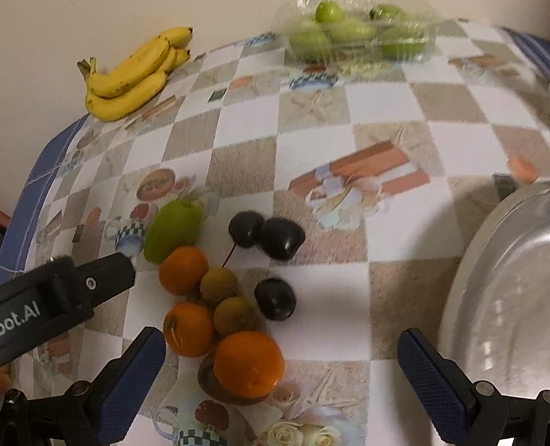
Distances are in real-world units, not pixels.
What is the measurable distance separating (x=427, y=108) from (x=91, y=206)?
15.40 inches

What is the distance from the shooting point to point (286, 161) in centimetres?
22.3

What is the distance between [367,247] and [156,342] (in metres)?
0.14

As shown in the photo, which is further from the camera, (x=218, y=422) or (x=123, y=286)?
(x=218, y=422)

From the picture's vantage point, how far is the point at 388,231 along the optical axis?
0.561 feet

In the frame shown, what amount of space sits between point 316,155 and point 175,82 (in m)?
0.30

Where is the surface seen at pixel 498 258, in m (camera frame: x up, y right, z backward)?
(-0.019, 0.144, -0.133)

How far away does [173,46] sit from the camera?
0.36 m

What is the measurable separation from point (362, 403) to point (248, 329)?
83 millimetres

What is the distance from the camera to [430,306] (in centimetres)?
14.1

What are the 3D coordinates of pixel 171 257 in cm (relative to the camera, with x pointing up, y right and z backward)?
(-2.3, -7.0, -17.8)

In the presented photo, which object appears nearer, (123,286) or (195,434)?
(123,286)

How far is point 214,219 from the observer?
0.722 ft

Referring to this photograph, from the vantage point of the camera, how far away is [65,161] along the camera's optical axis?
0.41 m

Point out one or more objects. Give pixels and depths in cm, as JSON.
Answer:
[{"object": "green mango", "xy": [171, 230], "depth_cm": 19.1}]

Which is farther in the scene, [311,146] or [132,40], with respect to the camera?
[132,40]

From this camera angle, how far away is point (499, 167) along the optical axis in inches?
6.36

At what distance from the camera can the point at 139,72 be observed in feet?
1.11
